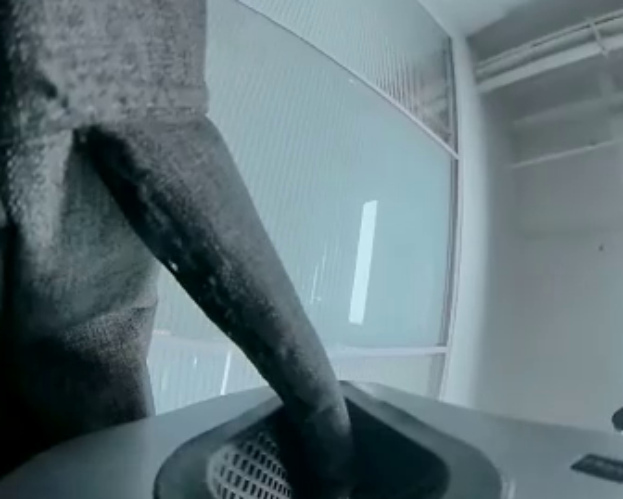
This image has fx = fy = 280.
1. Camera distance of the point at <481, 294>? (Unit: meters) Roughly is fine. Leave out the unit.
1.58
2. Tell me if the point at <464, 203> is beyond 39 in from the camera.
yes
